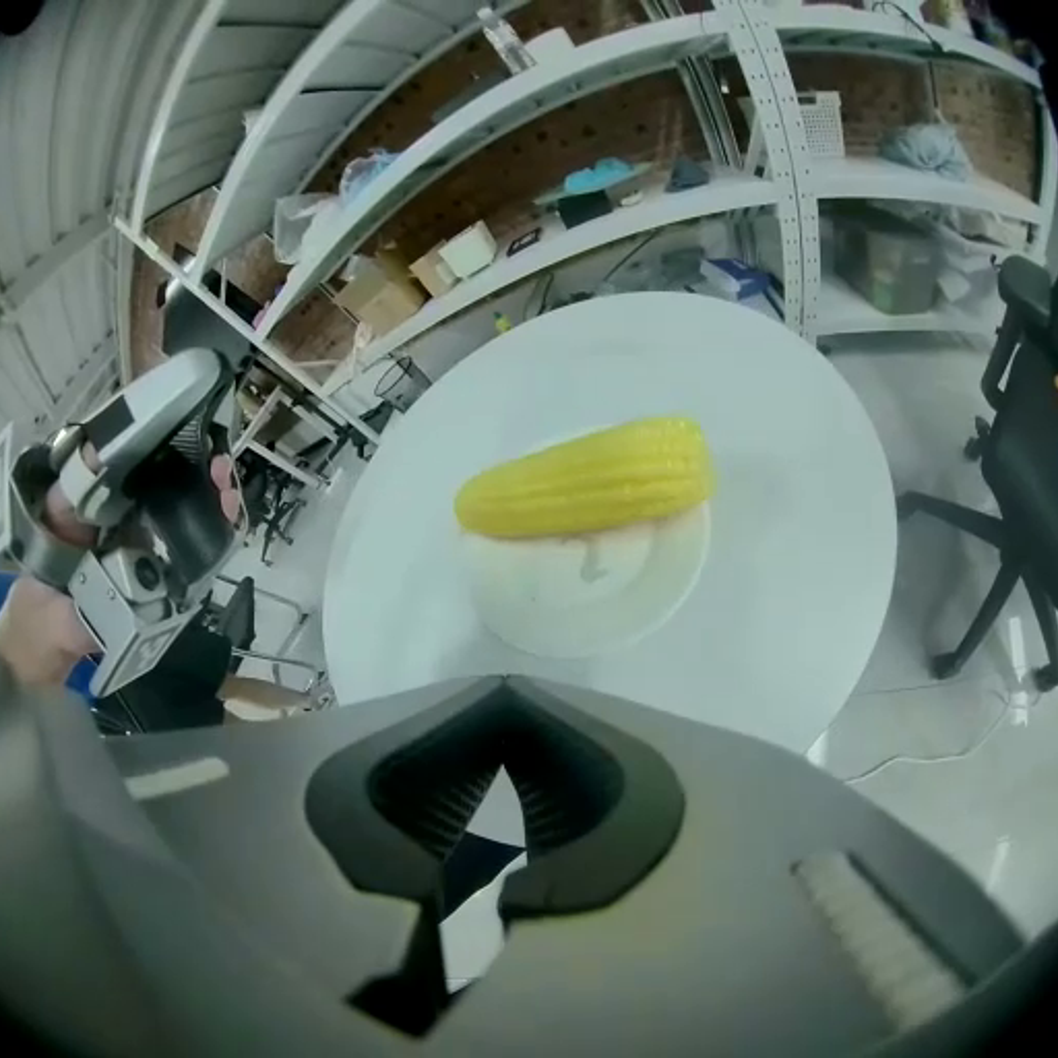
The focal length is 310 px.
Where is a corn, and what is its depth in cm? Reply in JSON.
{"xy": [585, 480], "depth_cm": 15.5}
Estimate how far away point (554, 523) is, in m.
0.177
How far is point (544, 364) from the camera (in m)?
0.320
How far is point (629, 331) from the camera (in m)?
0.273
